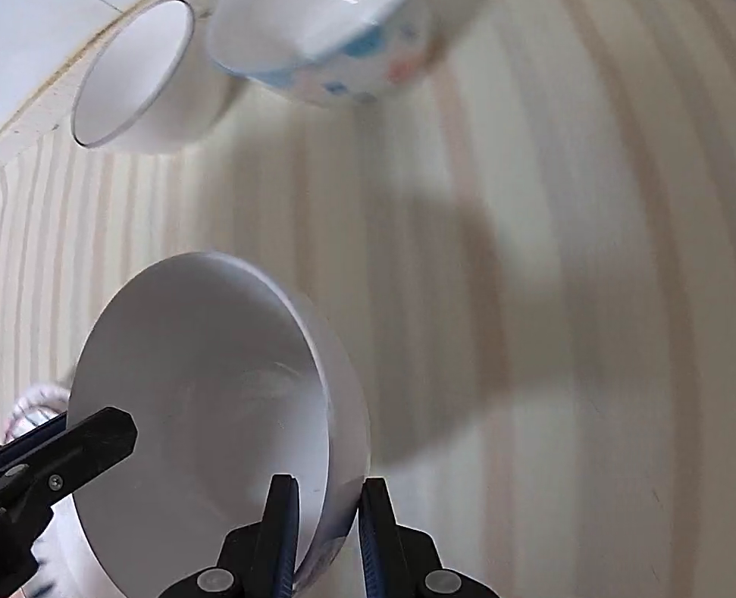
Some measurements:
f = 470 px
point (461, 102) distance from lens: 21.6 centimeters
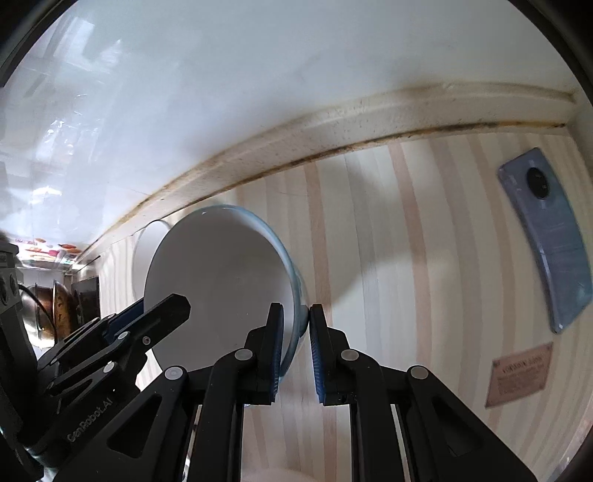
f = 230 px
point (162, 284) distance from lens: 14.2 centimeters
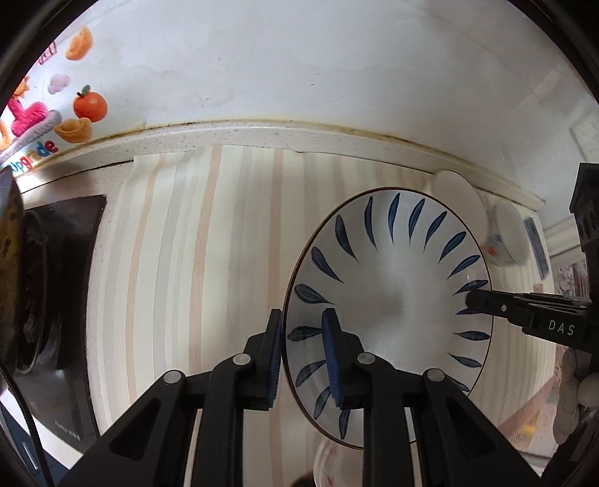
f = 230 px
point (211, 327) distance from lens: 21.2 centimeters
